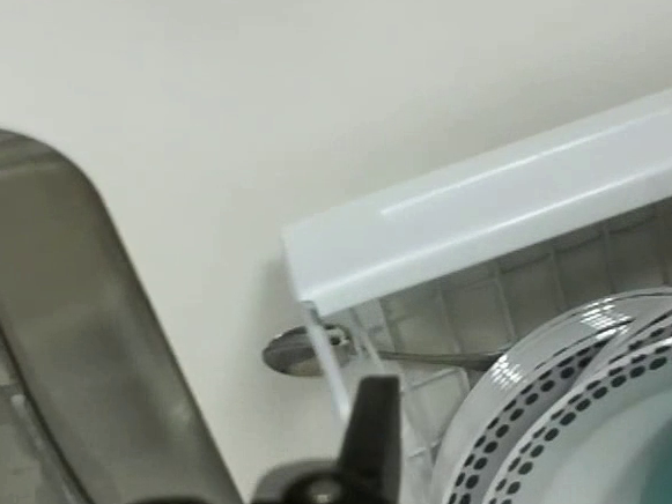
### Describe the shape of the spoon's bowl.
Oval

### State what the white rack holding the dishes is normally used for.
It is normally used for holding washed dishes while they drain and dry.

### What is the range offset of the surface at 662,323 behind the surface at 316,495?
299 millimeters.

### Work out which of the surface at 297,58 and the slim metal utensil seen at 22,395 is closer to the camera.
The surface at 297,58.

### From the camera, how far is the surface at 484,178?
387 millimeters.

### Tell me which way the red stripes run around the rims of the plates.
The plate rims have dark dots rather than red stripes.

